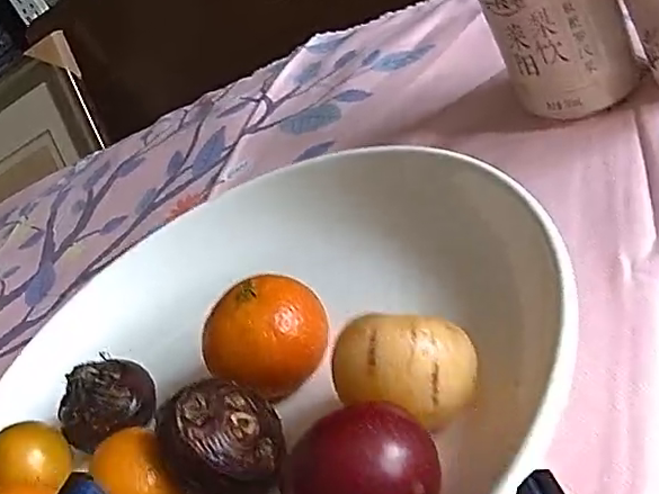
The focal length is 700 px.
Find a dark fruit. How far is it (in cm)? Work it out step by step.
Pixel: (222, 438)
Endpoints: (162, 455), (282, 425)
Size in the image = √((282 − 162)² + (455 − 425)²) = 124 px
Real size ≈ 3.9 cm
Distance from the camera = focal length × real size / size in the image = 700 × 3.9 / 124 = 22.0 cm
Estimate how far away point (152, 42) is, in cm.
114.8
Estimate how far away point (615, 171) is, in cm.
26.1
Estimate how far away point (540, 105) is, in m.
0.310
